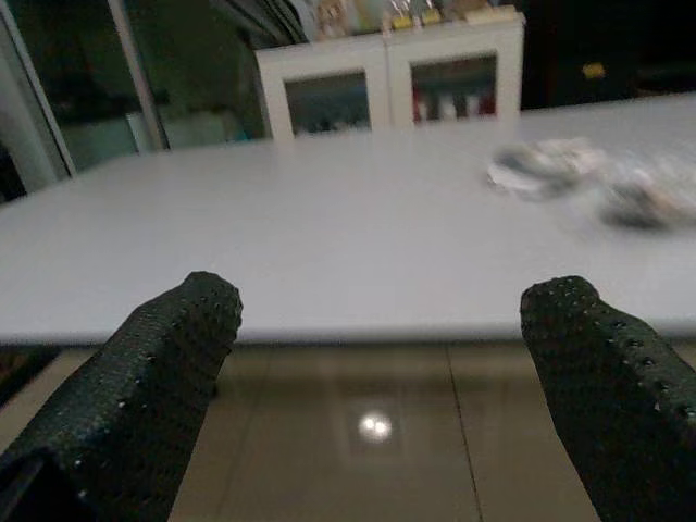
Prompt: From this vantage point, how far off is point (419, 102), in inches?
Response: 52.1

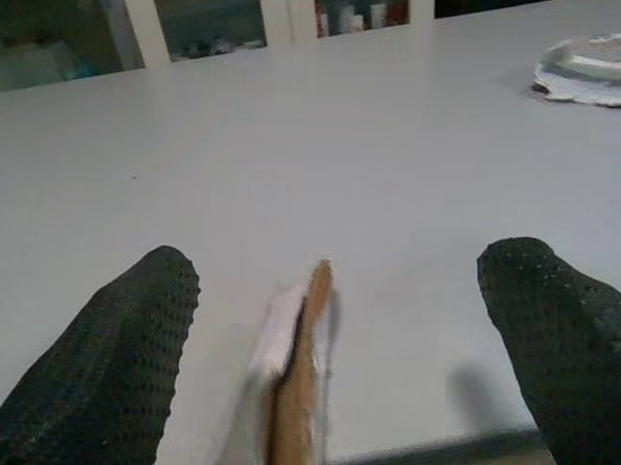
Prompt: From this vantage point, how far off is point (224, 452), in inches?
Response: 6.0

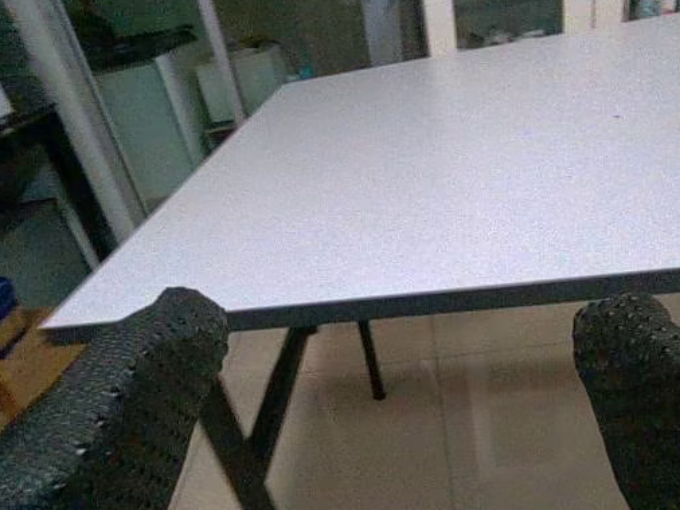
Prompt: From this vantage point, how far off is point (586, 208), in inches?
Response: 14.5

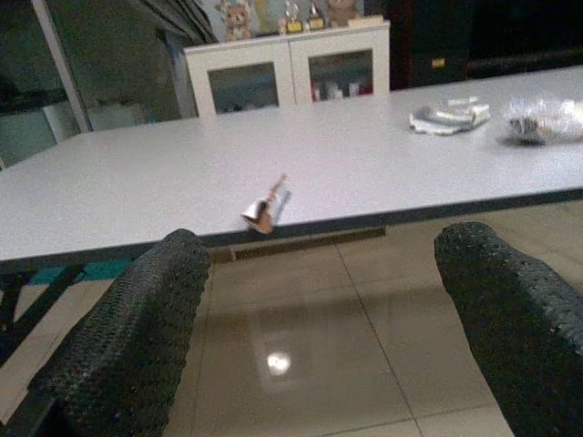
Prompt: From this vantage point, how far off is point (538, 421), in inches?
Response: 2.6

